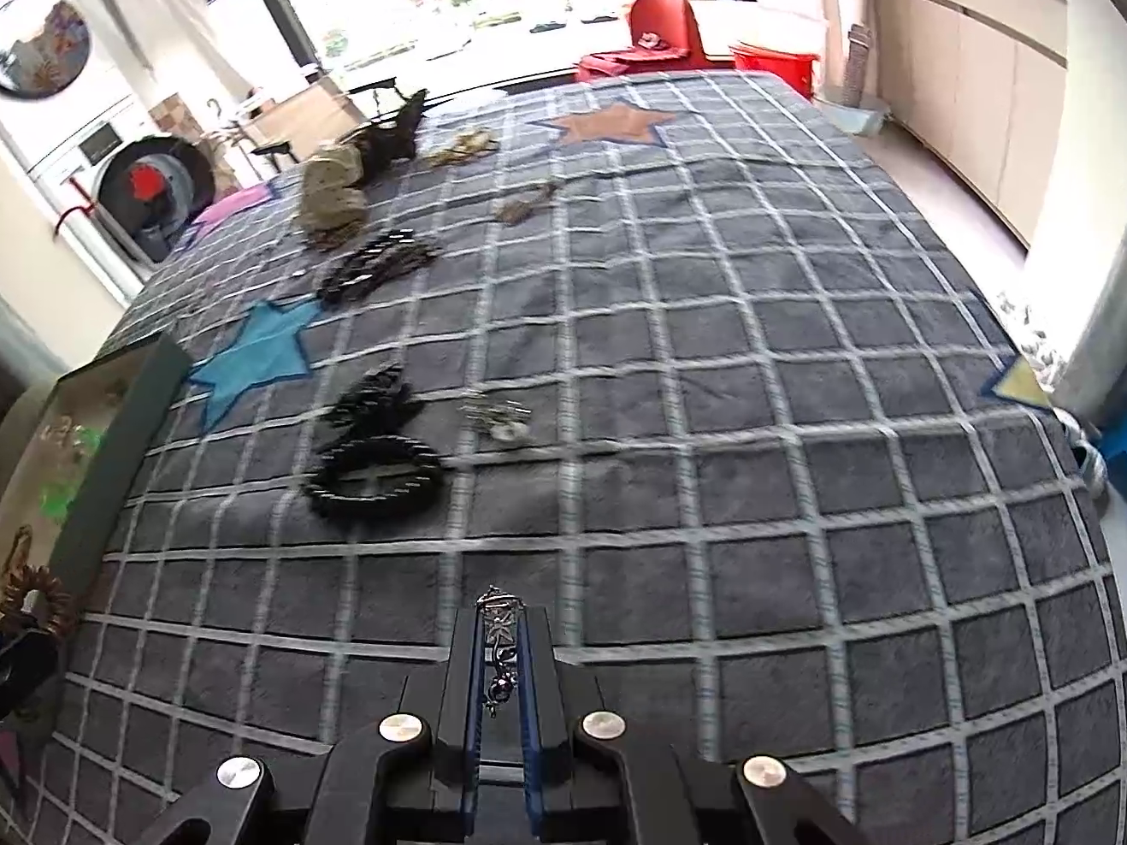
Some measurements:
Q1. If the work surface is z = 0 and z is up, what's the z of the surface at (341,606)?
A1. 0 mm

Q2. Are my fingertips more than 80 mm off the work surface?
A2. No

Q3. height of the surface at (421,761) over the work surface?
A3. 91 mm

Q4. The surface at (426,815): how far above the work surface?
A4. 96 mm

